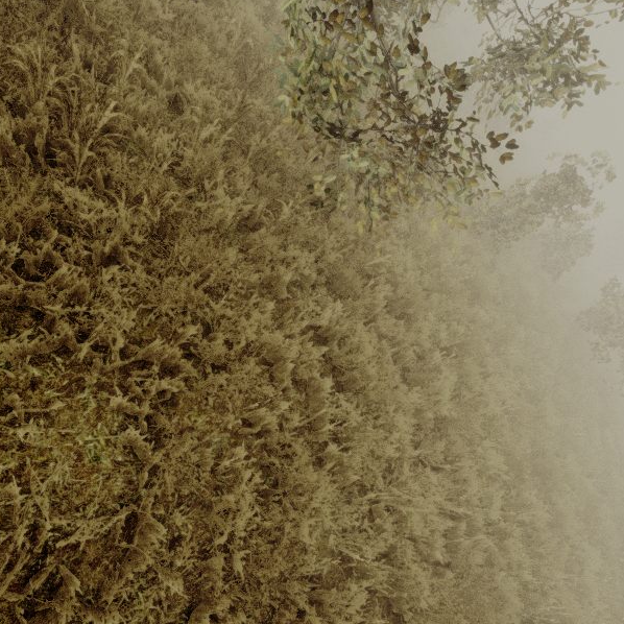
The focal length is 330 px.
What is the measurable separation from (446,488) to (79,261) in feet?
16.2

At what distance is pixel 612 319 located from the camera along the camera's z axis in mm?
9958

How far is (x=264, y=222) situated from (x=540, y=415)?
6.98 meters

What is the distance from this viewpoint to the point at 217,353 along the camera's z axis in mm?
3008

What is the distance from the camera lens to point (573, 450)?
738 centimetres

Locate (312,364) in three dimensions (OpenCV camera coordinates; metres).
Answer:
(0.01, 0.60, 3.83)

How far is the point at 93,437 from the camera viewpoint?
2.48 metres

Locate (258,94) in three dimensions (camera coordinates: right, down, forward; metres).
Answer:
(-0.86, -3.48, 5.28)

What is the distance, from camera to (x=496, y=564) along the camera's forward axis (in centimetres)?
448

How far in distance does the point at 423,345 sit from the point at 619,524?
7811 millimetres

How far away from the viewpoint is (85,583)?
2.18m

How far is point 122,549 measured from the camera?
2.36 meters

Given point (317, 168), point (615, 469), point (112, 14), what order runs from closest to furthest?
point (112, 14) < point (317, 168) < point (615, 469)

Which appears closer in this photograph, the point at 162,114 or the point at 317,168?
the point at 162,114

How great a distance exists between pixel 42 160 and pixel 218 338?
211 centimetres

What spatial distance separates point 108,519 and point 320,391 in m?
2.16

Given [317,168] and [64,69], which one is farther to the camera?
[317,168]

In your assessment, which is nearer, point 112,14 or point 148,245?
point 148,245

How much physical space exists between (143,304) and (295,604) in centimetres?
288

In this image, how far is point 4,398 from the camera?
225cm

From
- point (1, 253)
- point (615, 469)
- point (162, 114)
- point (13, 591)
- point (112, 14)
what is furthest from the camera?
point (615, 469)

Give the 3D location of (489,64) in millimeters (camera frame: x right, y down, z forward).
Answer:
(2104, -2934, 3892)

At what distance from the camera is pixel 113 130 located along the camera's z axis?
10.6 ft
